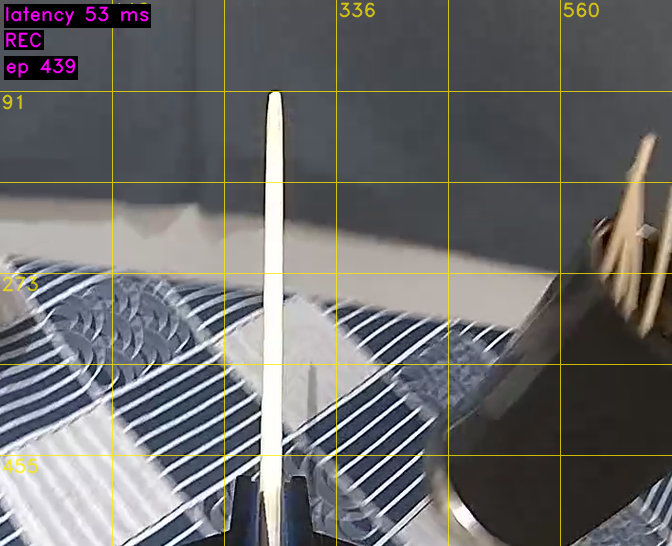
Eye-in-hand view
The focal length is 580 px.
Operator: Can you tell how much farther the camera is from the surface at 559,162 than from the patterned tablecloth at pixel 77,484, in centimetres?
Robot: 14.3 centimeters
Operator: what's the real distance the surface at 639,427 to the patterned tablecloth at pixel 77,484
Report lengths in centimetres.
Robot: 25.4 centimeters
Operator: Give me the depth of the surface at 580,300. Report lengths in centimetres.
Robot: 21.7 centimeters
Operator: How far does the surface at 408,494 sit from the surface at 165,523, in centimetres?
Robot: 13.0 centimeters
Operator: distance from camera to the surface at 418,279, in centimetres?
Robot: 44.5 centimeters
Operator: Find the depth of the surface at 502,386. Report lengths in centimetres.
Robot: 26.7 centimeters
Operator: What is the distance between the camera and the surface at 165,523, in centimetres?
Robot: 24.9 centimeters
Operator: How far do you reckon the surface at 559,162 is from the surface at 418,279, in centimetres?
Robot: 14.0 centimeters
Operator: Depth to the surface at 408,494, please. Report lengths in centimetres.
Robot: 29.8 centimeters
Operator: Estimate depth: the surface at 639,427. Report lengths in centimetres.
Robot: 20.3 centimeters
